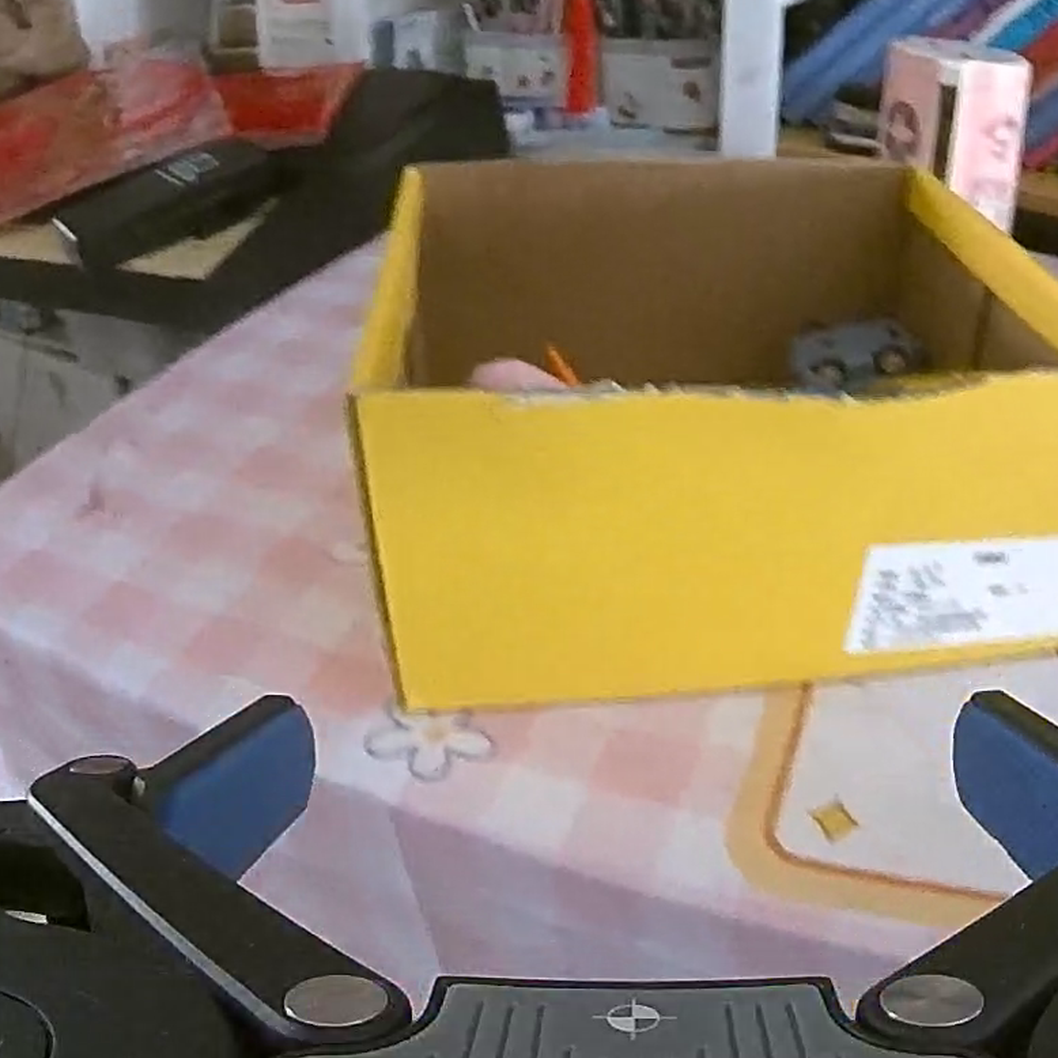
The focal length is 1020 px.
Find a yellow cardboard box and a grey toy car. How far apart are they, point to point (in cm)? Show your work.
Yellow cardboard box: at (744, 528), depth ≈ 28.9 cm
Grey toy car: at (856, 351), depth ≈ 44.6 cm
Gap in the image plane ≈ 9.5 cm
Depth gap = 44.6 - 28.9 = 15.7 cm
Straight-line distance = √(gap in the image plane² + depth gap²) = √(9.5² + 15.7²) = 18.4 cm
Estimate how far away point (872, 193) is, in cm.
45.9
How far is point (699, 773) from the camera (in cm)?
29.8
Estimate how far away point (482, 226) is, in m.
0.445
